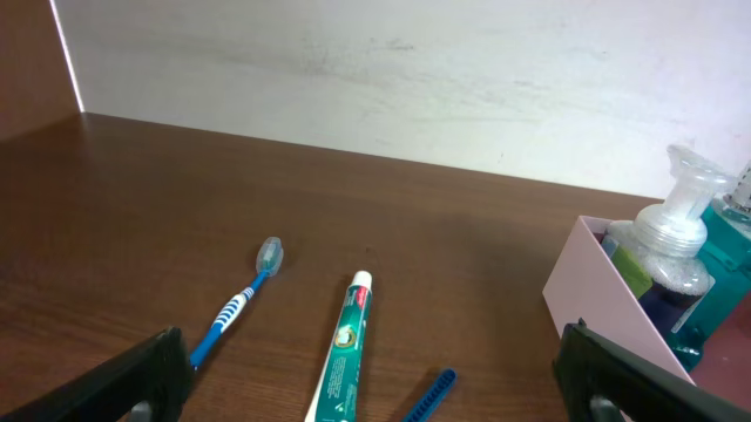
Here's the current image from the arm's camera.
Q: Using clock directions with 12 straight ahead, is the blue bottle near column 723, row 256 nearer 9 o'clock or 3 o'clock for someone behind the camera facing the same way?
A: 3 o'clock
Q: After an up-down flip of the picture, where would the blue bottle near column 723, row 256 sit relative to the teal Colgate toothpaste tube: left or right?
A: right
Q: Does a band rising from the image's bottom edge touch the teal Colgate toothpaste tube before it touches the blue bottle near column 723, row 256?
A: yes
